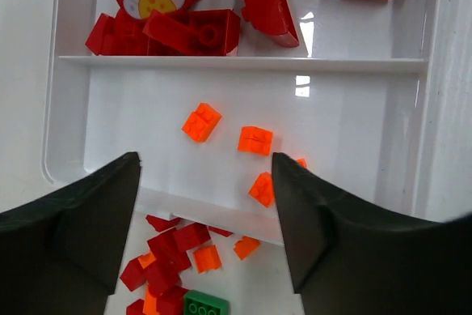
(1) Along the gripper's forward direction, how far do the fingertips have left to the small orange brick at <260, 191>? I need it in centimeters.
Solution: 1.5 cm
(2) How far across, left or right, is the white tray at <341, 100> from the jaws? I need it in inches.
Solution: right by 3.2 in
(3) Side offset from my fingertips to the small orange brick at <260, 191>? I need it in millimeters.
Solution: right by 35 mm
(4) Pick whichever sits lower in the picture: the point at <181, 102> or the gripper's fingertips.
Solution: the gripper's fingertips
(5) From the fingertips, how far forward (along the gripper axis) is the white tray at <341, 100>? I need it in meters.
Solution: 0.051 m
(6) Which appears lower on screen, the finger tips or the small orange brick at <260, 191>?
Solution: the small orange brick at <260, 191>
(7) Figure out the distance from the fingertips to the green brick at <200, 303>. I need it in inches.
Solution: 5.5 in
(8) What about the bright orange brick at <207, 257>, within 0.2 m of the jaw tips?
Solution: yes
